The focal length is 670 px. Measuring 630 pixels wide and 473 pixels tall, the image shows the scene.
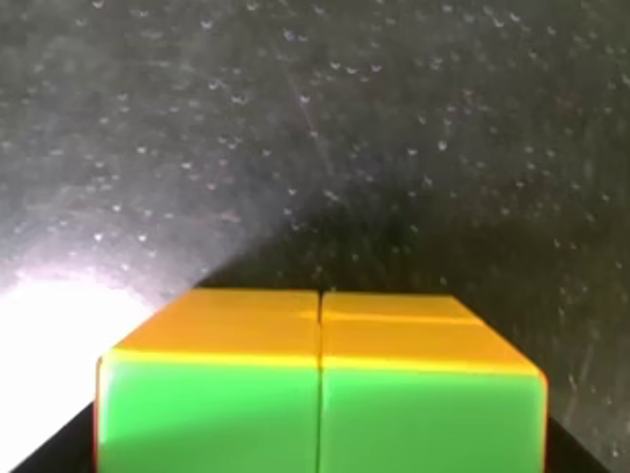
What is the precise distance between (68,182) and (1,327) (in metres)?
0.03

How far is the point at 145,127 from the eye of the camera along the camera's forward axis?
4.85 inches

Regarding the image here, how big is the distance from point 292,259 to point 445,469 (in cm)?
5.4

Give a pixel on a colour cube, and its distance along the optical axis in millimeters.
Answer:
[321, 435], 78 millimeters

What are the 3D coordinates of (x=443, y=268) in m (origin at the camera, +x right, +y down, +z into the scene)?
(0.023, 0.006, 0.122)

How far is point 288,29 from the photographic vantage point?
0.12 meters

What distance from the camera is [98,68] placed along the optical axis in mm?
123

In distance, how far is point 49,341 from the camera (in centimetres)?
12.5

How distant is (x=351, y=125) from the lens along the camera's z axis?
0.12 metres

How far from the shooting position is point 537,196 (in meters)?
0.12

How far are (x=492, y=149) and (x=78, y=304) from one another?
0.08 meters

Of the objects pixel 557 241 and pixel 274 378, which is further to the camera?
pixel 557 241

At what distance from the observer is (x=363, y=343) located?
86 mm

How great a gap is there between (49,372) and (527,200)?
0.09m

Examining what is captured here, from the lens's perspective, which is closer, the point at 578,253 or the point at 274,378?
the point at 274,378

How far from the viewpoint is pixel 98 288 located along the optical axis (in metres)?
0.12

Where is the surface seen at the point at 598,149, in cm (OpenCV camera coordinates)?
(5.2, -1.6, 12.0)
